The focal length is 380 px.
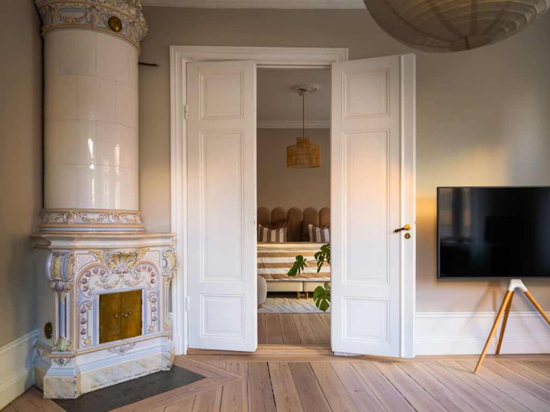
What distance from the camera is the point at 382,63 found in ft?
9.33

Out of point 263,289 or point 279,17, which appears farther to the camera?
point 263,289

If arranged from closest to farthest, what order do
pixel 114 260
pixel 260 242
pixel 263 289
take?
pixel 114 260 → pixel 263 289 → pixel 260 242

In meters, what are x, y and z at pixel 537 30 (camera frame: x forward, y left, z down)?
(3.02, -2.11, -1.41)

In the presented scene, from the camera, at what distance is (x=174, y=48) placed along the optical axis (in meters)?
2.97

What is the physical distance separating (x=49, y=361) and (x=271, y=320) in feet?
6.90

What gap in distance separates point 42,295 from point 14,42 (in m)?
1.59

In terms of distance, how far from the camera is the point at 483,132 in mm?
3014

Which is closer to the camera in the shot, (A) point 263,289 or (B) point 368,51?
(B) point 368,51

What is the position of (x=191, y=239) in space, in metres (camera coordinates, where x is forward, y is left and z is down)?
(2.99, 0.67, 0.27)

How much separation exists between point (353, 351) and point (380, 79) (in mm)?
2075

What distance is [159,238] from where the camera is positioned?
2.63 meters

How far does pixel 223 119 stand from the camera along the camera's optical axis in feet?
9.80

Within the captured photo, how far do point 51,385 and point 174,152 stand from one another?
1753mm

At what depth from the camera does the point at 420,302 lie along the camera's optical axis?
3.00 meters

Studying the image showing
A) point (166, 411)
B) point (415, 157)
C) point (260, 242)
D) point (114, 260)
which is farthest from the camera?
point (260, 242)

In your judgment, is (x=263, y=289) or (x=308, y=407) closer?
(x=308, y=407)

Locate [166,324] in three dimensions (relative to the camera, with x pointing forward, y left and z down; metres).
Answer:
(2.68, 0.78, 0.85)

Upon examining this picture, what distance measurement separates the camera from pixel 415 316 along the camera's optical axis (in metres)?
2.98

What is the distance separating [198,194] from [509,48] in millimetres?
2757

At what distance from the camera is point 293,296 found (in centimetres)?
508

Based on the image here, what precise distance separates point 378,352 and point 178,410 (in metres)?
1.50

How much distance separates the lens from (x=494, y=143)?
9.89 feet
